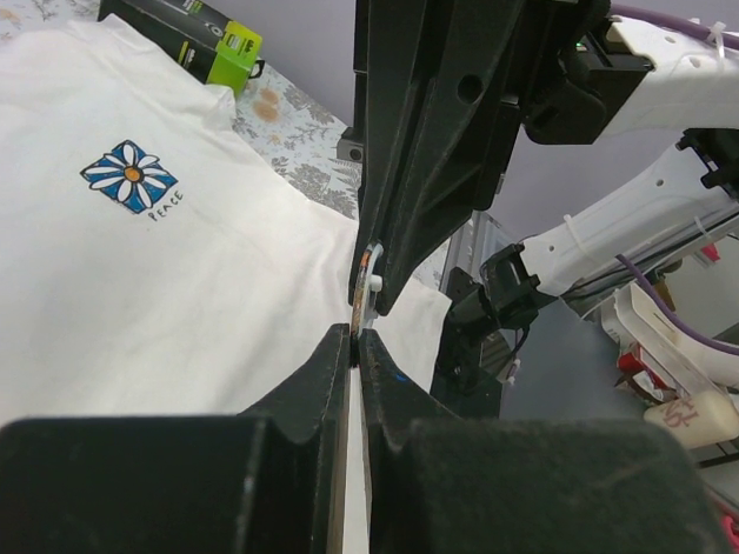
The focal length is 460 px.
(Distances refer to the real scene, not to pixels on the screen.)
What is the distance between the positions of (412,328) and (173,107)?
1.302 ft

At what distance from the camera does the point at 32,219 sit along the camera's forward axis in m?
0.39

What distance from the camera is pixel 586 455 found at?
0.03 metres

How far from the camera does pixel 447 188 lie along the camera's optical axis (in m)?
0.18

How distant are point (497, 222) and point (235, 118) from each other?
0.51 m

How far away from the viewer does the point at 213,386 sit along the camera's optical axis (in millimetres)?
403

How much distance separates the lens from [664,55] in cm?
28.5

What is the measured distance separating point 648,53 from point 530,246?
0.942ft

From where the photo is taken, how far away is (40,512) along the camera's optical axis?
0.03m

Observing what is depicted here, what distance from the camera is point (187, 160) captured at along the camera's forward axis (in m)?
0.52

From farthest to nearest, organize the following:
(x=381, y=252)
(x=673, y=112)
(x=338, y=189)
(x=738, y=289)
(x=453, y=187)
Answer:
(x=738, y=289)
(x=338, y=189)
(x=673, y=112)
(x=453, y=187)
(x=381, y=252)

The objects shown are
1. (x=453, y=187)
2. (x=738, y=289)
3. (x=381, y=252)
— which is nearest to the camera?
(x=381, y=252)

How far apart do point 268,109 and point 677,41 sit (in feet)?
1.68

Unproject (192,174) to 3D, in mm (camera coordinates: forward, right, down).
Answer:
(515, -200, -115)

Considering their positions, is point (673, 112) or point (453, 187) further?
point (673, 112)

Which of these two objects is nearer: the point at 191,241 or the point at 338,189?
the point at 191,241

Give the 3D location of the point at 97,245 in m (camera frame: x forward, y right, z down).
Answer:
(0.410, -0.247, -0.029)

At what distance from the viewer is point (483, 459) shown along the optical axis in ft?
0.11

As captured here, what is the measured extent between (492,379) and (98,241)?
1.625ft

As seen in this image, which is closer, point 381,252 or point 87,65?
point 381,252

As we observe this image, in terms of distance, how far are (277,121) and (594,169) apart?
0.51 m

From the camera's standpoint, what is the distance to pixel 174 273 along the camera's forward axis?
44.0 centimetres

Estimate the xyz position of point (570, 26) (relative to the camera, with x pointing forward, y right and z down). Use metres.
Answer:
(0.190, 0.082, -0.103)
